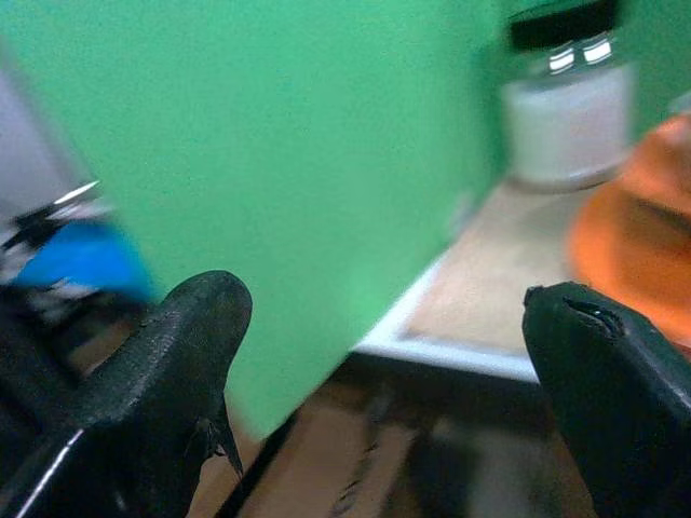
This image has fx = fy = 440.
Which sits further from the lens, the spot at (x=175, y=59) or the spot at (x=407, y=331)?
the spot at (x=407, y=331)
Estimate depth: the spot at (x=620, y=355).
6.8 centimeters
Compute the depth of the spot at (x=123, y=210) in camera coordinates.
20.3 centimeters
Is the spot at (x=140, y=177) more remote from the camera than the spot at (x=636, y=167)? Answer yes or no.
no
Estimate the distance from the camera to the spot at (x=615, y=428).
6.9 centimeters
